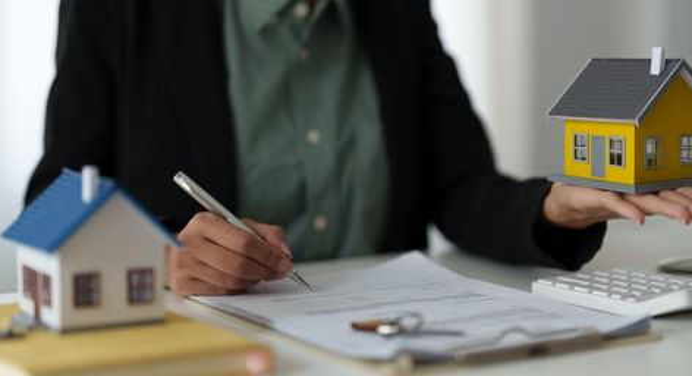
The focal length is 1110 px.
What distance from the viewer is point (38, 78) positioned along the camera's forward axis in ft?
7.99

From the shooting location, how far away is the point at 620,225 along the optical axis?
1492mm

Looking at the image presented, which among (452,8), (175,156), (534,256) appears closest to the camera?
(534,256)

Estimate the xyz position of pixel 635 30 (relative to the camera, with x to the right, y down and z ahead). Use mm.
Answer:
(873, -475, 3333)

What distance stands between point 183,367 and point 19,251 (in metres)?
0.18

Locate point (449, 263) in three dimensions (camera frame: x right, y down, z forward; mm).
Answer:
(123, 90, 1314)

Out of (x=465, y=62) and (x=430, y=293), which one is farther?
(x=465, y=62)

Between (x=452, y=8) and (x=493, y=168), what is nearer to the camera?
(x=493, y=168)

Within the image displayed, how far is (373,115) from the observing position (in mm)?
1592

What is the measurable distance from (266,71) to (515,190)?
390 millimetres

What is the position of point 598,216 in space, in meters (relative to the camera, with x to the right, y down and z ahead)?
(0.26, 0.03, 1.13)

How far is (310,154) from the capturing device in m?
1.52

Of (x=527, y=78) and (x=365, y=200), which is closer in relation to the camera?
(x=365, y=200)

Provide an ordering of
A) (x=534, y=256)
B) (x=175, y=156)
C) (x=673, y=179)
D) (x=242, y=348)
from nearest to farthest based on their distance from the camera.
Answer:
(x=242, y=348), (x=673, y=179), (x=534, y=256), (x=175, y=156)

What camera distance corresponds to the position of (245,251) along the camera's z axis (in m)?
1.00

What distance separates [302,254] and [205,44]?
31 centimetres

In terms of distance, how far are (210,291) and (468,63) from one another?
7.01 ft

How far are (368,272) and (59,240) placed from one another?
433mm

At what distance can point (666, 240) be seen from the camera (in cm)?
145

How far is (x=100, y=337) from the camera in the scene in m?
0.77

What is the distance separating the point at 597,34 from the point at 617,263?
2100 mm

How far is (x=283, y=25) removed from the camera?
1.54m

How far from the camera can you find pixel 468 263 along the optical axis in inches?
51.7
